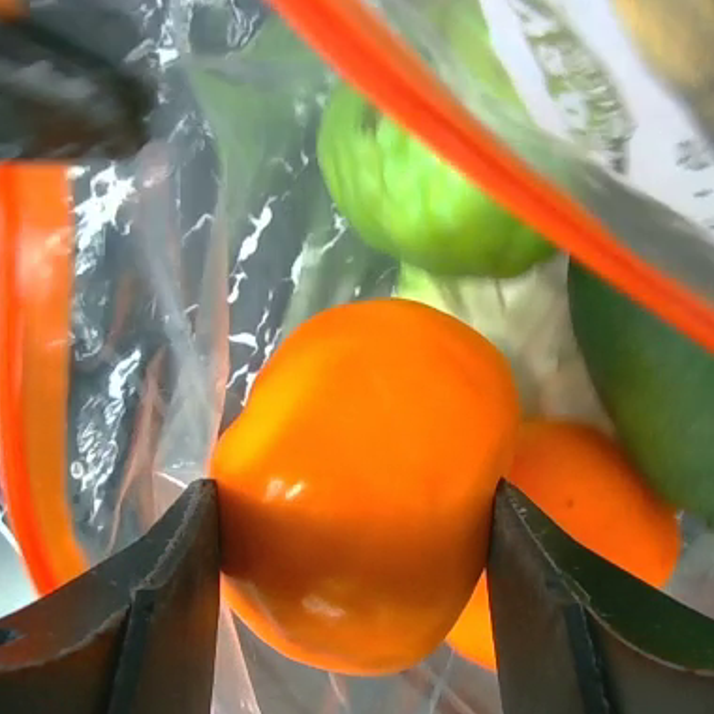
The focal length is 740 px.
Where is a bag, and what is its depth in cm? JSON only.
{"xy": [158, 271], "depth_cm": 38.8}
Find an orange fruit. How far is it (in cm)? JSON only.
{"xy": [363, 459], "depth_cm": 12.9}
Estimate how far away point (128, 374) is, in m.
0.399
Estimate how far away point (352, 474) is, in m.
0.129
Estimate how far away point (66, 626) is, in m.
0.080
